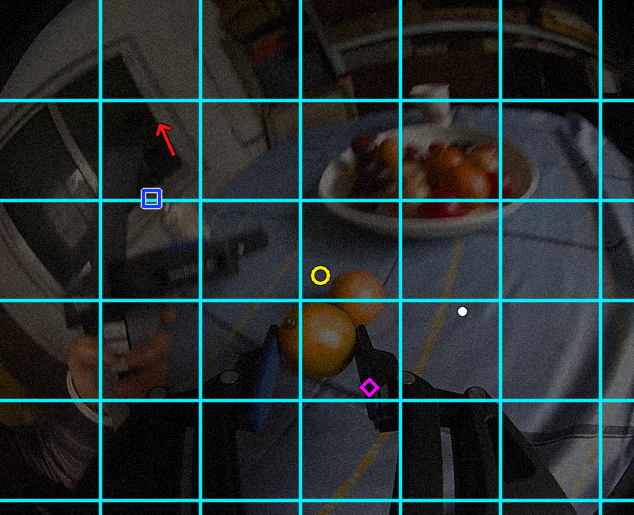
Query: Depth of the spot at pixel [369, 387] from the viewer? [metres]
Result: 0.080 m
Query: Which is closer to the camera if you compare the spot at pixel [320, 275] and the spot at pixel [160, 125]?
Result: the spot at pixel [320, 275]
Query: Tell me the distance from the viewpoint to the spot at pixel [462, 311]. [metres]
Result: 0.147 m
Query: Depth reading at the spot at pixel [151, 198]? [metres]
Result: 1.099 m
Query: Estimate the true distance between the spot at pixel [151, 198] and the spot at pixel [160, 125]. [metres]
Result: 0.451 m
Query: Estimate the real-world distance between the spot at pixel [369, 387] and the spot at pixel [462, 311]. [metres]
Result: 0.107 m
